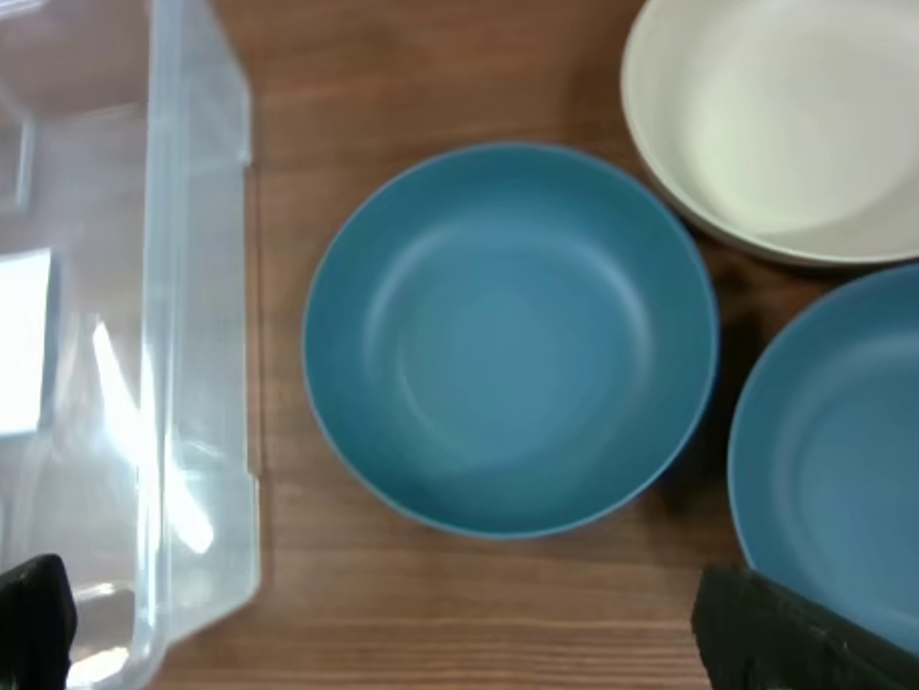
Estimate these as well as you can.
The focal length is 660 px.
> Along the viewing direction, how far away is the round blue bowl @ (891, 449)? Roughly is fine. Write numbers in words.
Thirty-one centimetres
> For the next grasp on the round blue bowl @ (891, 449), shift left or shift right?
Right
